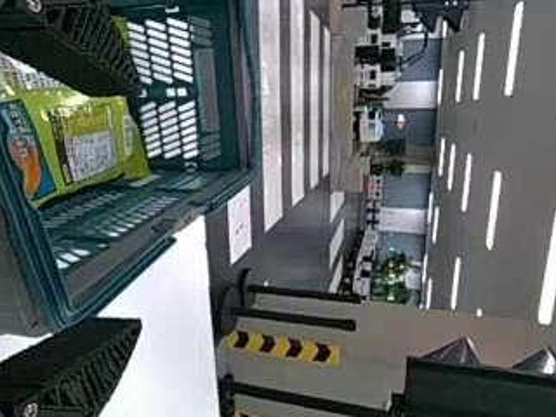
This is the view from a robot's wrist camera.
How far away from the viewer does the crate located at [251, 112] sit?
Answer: 41.2 centimeters from the camera.
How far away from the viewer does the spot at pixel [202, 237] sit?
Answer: 66.1 centimeters from the camera.
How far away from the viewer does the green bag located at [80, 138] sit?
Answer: 30.9 centimeters from the camera.
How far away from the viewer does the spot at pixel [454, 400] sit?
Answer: 155.5 centimeters from the camera.
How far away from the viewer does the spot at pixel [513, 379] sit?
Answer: 151.0 centimeters from the camera.
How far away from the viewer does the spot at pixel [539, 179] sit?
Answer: 418.3 centimeters from the camera.
